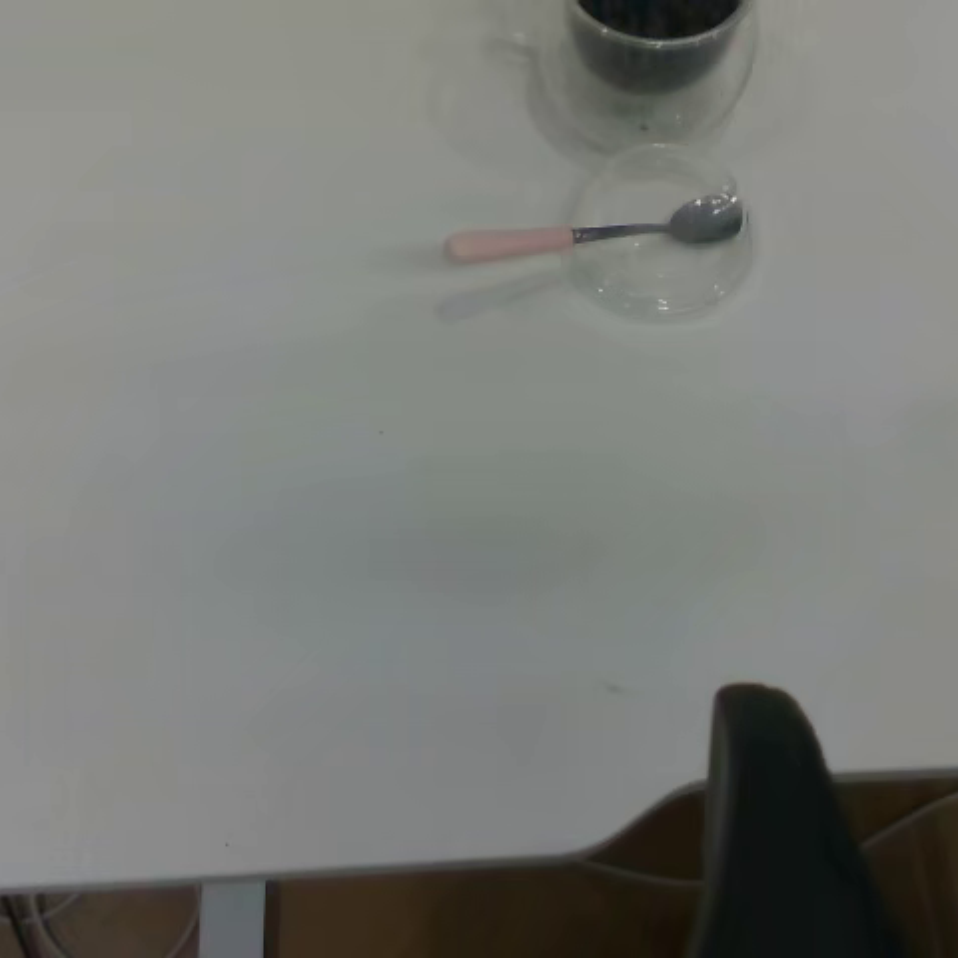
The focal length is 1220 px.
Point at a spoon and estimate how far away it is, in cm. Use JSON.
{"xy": [711, 218], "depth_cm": 55.8}
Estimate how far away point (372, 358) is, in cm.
53.4
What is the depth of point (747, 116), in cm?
59.1
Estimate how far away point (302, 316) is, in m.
0.54
